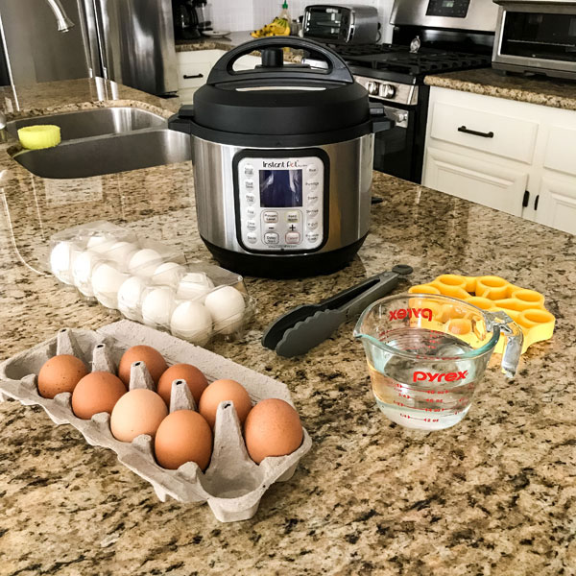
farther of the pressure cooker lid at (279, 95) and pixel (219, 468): pressure cooker lid at (279, 95)
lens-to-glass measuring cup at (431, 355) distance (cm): 94.0
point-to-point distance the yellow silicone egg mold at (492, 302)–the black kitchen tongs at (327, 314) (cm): 18.3
